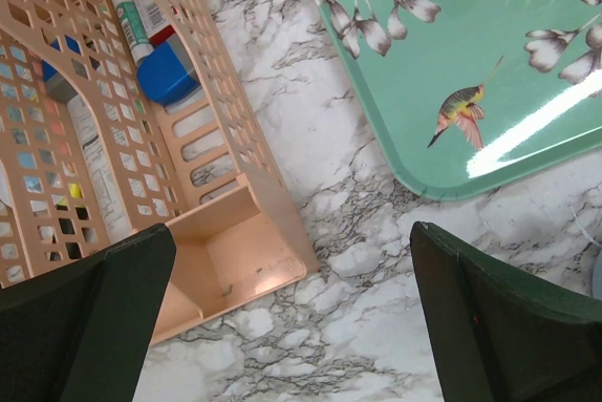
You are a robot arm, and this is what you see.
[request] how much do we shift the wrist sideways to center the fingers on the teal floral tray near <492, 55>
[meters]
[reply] Best guess: 0.143 m right.
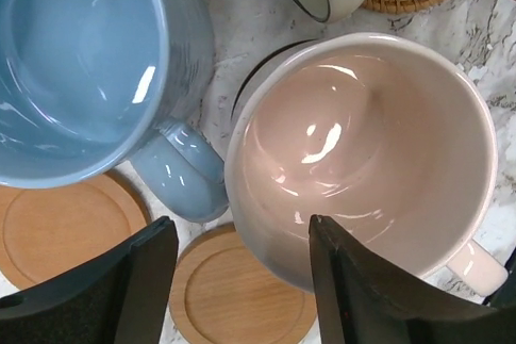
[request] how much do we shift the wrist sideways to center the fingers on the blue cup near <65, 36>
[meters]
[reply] Best guess: 0.085 m left.
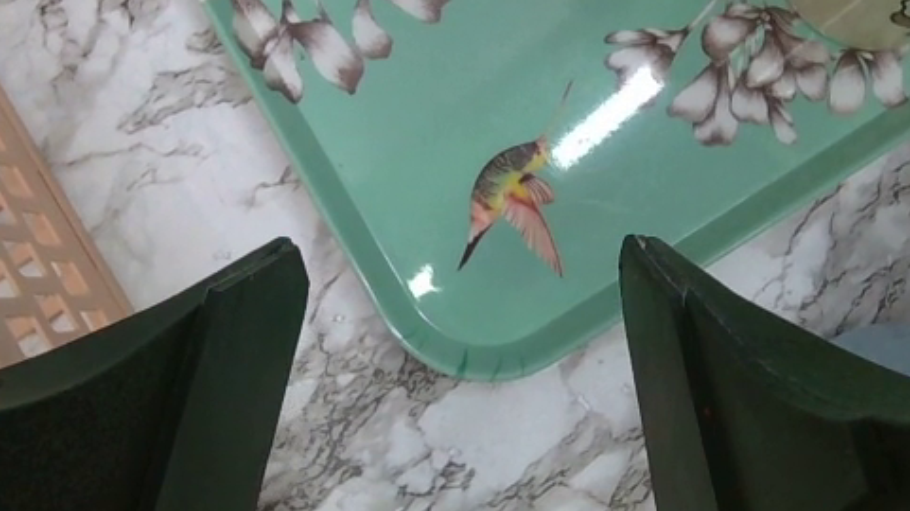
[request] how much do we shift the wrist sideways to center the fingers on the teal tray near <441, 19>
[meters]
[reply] Best guess: 0.014 m left.
